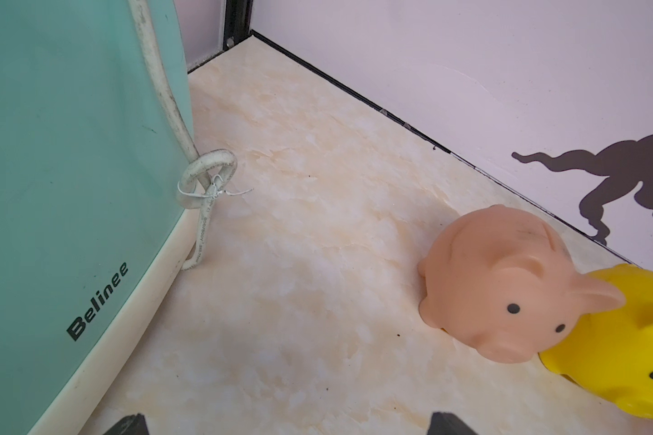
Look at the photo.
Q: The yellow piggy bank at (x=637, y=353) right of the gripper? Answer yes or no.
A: Yes
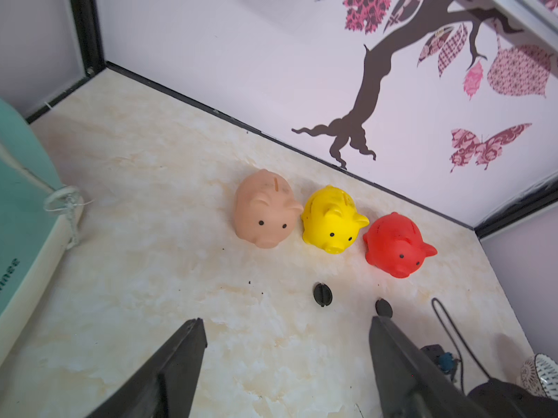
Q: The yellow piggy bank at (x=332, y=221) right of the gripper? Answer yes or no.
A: Yes
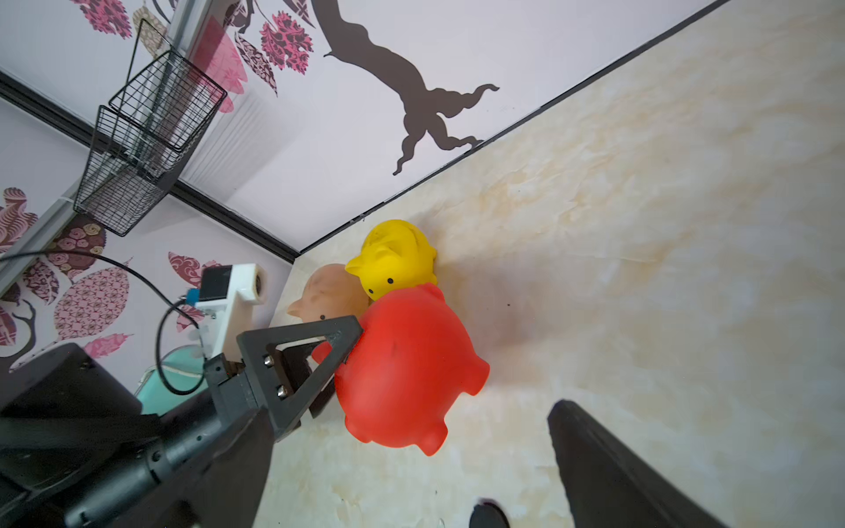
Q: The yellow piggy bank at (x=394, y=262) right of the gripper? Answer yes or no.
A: No
